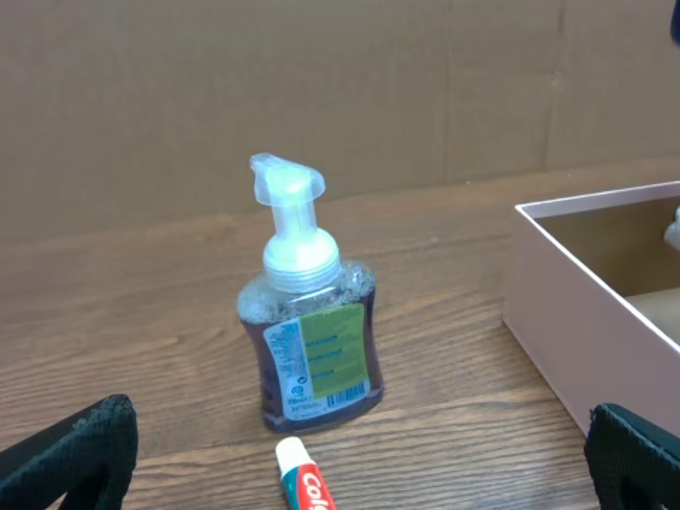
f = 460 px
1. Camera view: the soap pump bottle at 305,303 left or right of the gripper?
Left
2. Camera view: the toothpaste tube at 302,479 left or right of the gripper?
Left
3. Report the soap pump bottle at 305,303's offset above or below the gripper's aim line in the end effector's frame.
Down by 6.2 centimetres
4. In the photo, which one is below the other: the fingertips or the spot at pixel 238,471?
The spot at pixel 238,471
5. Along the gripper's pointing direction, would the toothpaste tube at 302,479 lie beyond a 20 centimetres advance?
No
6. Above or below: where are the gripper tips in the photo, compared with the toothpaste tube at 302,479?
Above
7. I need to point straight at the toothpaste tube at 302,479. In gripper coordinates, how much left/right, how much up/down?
Left by 3.3 centimetres; down by 14.3 centimetres
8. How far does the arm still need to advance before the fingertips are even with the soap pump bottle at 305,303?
14.4 centimetres
